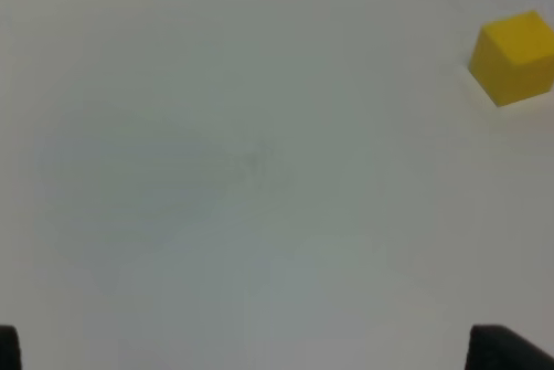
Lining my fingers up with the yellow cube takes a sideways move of 17.6 cm to the right.
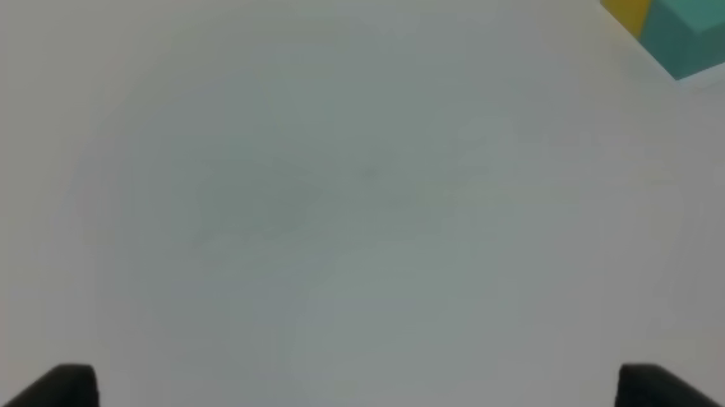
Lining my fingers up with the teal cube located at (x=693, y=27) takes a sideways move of 18.9 cm to the right.
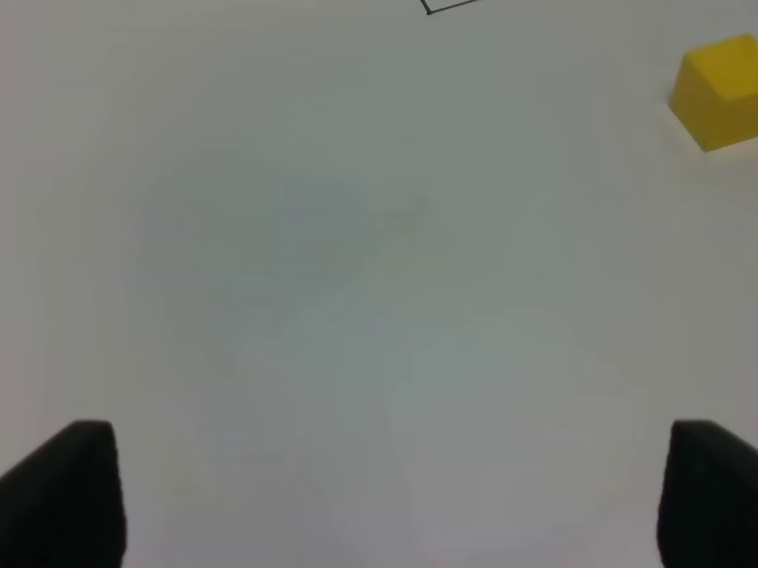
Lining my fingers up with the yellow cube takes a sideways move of 17.6 cm to the right.
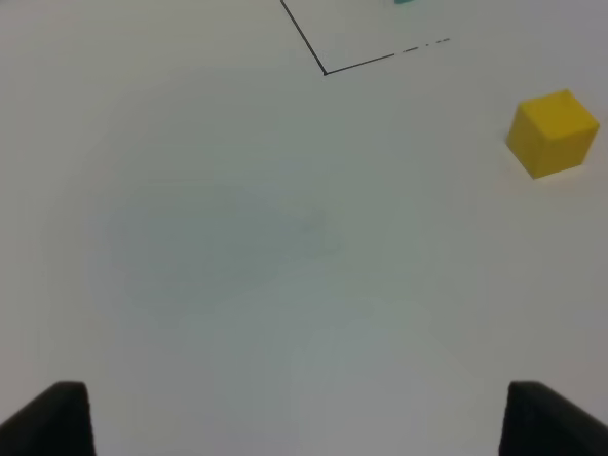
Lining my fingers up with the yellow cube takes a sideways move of 17.6 cm to the right.
